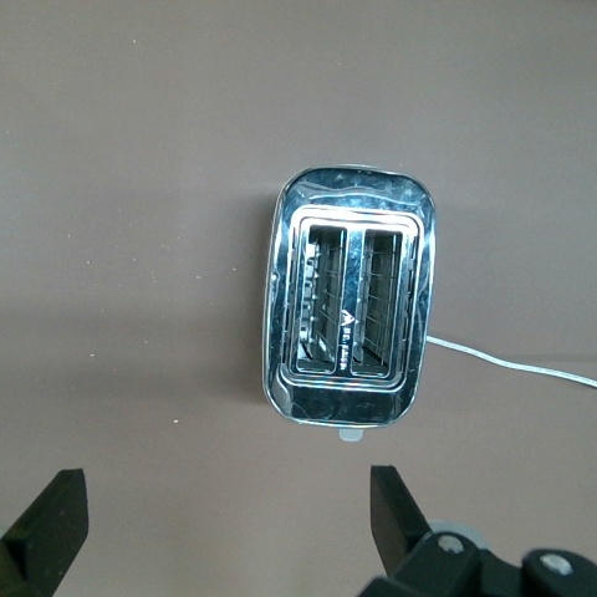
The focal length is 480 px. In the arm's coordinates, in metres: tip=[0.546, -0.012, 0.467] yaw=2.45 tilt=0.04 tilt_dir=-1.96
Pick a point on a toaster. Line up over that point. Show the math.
Toaster: at (350, 312)
Spot straight below the gripper: (253, 318)
Gap right in the picture ≈ 0.093 m
Gap up in the picture ≈ 0.025 m
Picture right, in the arm's axes = (cos(yaw), sin(yaw)) = (cos(2.45), sin(2.45)) = (-0.770, 0.638)
Picture up, in the arm's axes = (-sin(yaw), cos(yaw)) = (-0.638, -0.770)
Move = gap right × picture right + gap up × picture up = 0.093 × (-0.770, 0.638) + 0.025 × (-0.638, -0.770) = (-0.088, 0.040) m
Target = tip + move = (0.546, -0.012) + (-0.088, 0.040) = (0.458, 0.028) m
Length of the move = √((-0.088)² + 0.040²) = 0.097 m
Lined up to begin with (within 0.02 m)? 0.097 ≥ 0.02, so no
